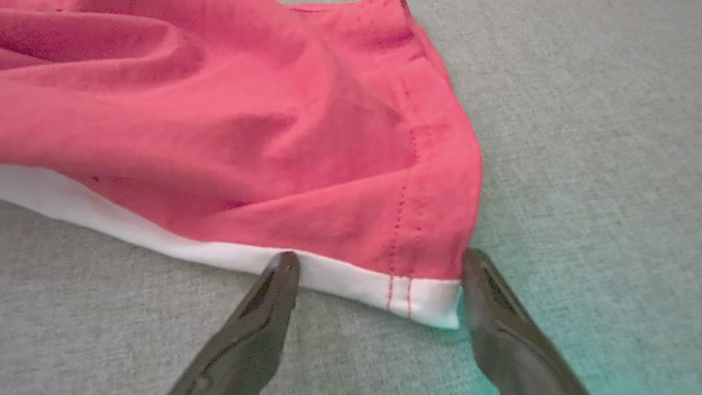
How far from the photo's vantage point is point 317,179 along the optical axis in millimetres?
120

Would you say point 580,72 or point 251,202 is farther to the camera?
point 580,72

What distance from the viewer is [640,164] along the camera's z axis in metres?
0.126

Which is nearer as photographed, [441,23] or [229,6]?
[229,6]

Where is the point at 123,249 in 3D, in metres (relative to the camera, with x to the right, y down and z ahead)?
(-0.065, 0.015, 0.118)

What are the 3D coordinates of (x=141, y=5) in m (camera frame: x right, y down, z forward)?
(-0.081, -0.075, 0.166)

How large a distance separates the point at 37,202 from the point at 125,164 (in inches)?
1.59

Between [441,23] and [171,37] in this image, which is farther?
[441,23]

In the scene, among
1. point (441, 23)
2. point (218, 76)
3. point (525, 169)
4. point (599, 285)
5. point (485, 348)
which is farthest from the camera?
point (441, 23)

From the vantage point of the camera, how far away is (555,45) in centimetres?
17.2

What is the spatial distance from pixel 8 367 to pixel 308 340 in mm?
76

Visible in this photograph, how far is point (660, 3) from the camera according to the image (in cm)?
19.6

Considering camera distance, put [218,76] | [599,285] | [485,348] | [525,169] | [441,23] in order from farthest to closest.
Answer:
1. [441,23]
2. [218,76]
3. [525,169]
4. [599,285]
5. [485,348]

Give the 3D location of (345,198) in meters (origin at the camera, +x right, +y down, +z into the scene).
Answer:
(-0.001, 0.000, 0.110)

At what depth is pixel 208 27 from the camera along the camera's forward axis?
16.2 cm

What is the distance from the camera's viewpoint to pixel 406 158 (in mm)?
125

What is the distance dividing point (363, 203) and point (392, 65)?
0.070 meters

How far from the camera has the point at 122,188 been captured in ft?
0.407

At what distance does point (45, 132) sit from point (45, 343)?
0.056m

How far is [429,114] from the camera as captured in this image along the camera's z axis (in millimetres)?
134

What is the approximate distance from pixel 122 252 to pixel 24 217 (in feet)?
0.124

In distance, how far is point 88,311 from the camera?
107mm

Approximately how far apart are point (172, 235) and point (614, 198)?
132mm
